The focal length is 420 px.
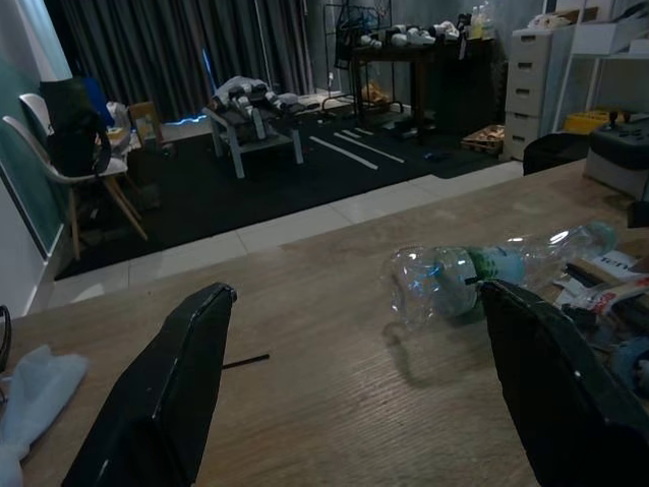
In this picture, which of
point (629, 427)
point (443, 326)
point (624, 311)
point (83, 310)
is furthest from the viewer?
point (83, 310)

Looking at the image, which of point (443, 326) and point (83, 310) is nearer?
point (443, 326)

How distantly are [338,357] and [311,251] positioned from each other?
174 mm

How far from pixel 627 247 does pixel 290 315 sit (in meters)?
0.332

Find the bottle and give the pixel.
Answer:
(478,274)

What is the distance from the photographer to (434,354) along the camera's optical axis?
0.321 metres

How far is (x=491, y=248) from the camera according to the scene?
0.338 meters

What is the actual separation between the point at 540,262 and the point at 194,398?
32.8cm

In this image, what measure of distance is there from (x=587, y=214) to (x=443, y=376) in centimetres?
32.2

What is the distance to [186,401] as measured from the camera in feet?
0.246

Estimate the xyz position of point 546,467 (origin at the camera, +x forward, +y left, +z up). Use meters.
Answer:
(0.077, -0.041, -0.041)

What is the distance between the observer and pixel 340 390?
303 mm

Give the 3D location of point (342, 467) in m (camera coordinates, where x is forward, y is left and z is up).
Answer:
(0.250, -0.011, -0.134)

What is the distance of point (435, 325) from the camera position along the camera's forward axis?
348 millimetres

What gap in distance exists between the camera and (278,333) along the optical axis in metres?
0.367

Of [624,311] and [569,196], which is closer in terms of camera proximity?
[624,311]

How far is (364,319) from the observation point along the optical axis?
36.7 centimetres

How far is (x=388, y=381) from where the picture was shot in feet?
0.995
